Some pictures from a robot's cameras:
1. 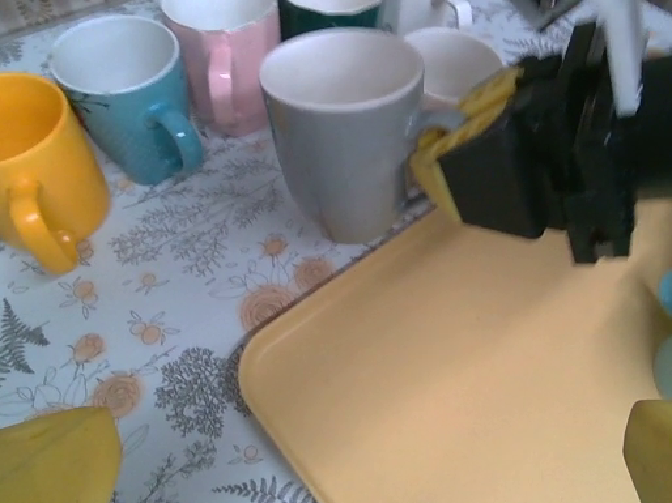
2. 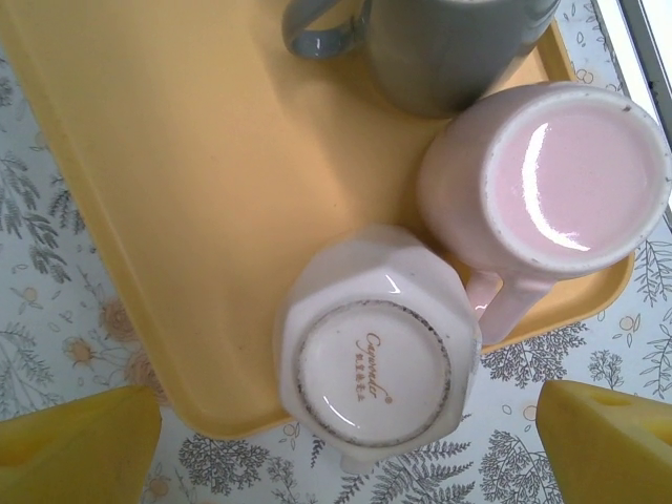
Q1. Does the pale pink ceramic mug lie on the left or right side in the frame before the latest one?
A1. Left.

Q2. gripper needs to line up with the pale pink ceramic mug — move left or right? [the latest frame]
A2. Right.

